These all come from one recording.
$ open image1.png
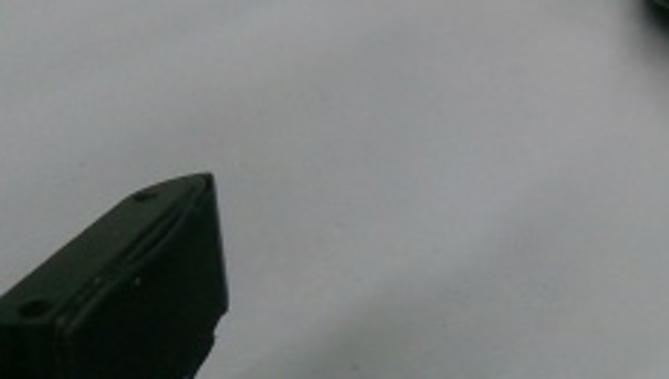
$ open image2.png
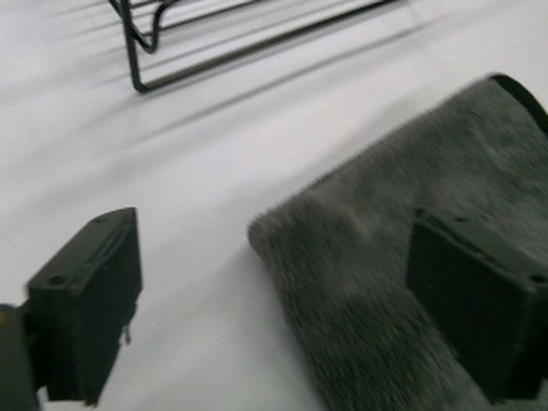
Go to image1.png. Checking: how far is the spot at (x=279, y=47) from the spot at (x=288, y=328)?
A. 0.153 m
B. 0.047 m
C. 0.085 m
C
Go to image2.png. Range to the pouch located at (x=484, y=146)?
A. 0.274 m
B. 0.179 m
B
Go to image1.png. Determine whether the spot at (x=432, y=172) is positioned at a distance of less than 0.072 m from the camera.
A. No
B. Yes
A
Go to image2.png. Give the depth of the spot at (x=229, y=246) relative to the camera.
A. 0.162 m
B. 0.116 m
A
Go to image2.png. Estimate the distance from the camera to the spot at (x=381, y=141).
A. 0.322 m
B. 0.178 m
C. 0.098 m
B
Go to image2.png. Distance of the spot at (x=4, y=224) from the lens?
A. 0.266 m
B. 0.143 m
B
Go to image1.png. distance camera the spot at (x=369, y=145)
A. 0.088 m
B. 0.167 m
B
